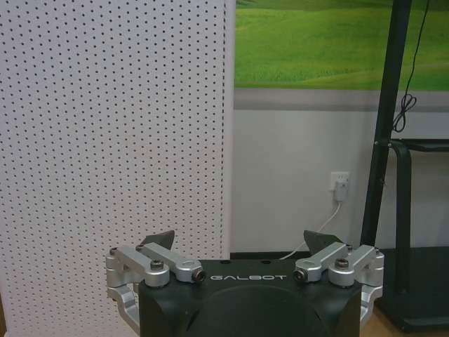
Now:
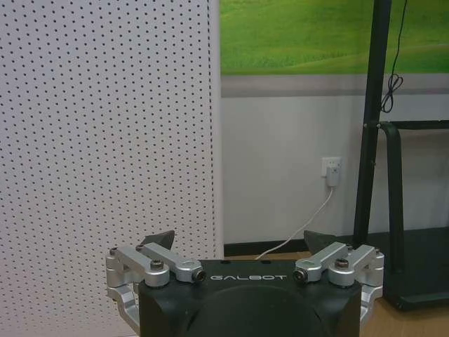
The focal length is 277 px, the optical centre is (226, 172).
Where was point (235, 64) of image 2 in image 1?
[248, 77]
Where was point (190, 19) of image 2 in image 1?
[206, 44]
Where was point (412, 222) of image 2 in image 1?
[420, 240]
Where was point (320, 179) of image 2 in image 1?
[328, 193]
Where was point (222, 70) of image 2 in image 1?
[236, 80]
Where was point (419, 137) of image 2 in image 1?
[431, 156]
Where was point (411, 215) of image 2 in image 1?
[419, 232]
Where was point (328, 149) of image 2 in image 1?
[337, 164]
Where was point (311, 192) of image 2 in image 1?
[319, 206]
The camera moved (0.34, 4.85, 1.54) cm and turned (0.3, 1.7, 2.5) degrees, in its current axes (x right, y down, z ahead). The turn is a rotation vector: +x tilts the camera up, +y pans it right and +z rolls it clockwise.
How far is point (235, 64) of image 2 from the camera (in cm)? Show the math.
Match in image 1: (248, 77)
Lens distortion: small
Without the rotation = (248, 77) rotated by (-0.3, -1.7, -2.5) degrees = (236, 78)
Disparity in y = 78 - 64 = 14 px
Pixels from centre = 78 - 172 = -94 px
Depth = (focal length × move down - pixels from centre × move ahead) / disparity = (277 × 4.85 - (-94) × 1.54) / 14 = (1343.45 - (-144.76)) / 14 = 1488.21 / 14 = 106.3 cm
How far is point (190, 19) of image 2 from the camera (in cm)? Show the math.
Match in image 1: (206, 44)
Lens distortion: small
Without the rotation = (206, 44) rotated by (-0.3, -1.7, -2.5) degrees = (192, 47)
Disparity in y = 47 - 19 = 28 px
Pixels from centre = 47 - 172 = -125 px
Depth = (focal length × move down - pixels from centre × move ahead) / disparity = (277 × 4.85 - (-125) × 1.54) / 28 = (1343.45 - (-192.5)) / 28 = 1535.95 / 28 = 54.9 cm
